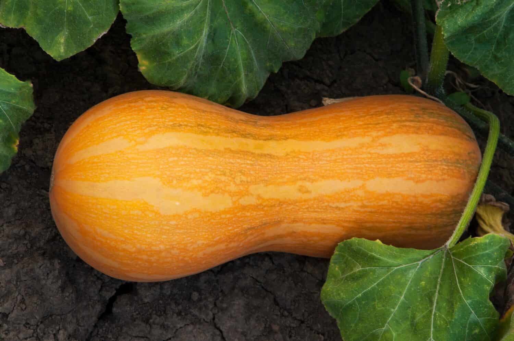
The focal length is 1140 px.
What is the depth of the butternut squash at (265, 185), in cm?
97.5
